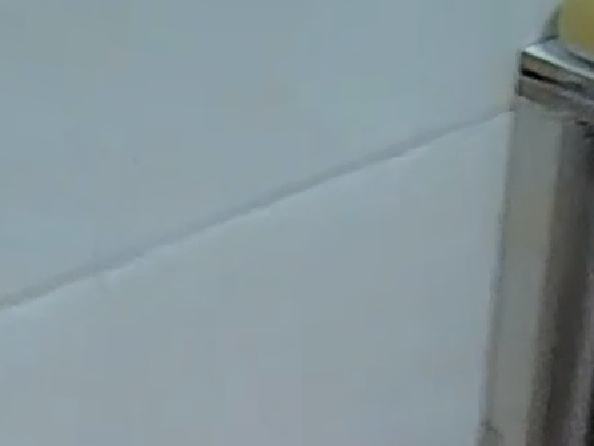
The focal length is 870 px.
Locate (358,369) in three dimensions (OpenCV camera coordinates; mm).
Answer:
(38, 89, 538)

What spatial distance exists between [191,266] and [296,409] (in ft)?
0.476

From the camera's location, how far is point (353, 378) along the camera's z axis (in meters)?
0.538

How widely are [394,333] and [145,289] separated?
18.2 centimetres

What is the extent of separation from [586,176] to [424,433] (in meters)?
0.213

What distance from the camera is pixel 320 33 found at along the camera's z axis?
0.386m

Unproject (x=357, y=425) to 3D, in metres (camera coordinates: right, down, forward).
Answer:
(0.038, 0.127, 0.560)

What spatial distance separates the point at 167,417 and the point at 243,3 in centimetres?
23.4

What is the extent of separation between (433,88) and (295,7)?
133 millimetres

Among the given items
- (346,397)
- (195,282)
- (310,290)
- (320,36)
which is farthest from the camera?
(346,397)

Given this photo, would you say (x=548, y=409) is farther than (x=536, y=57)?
Yes

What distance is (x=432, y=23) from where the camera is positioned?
40.6 centimetres

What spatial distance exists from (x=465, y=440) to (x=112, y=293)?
324mm

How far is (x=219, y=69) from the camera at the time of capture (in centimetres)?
40.4

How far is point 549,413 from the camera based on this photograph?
1.916 feet

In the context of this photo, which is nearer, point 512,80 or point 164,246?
point 164,246

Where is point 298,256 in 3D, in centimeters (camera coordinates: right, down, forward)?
(0.1, 1.7, 45.9)

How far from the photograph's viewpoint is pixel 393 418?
1.892 feet

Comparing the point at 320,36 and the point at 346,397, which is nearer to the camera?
the point at 320,36

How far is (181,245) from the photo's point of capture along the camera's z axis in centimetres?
41.2

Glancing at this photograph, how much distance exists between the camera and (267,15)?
361 millimetres

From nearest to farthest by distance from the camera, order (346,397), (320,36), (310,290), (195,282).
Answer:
1. (320,36)
2. (195,282)
3. (310,290)
4. (346,397)

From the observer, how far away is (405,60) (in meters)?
0.433
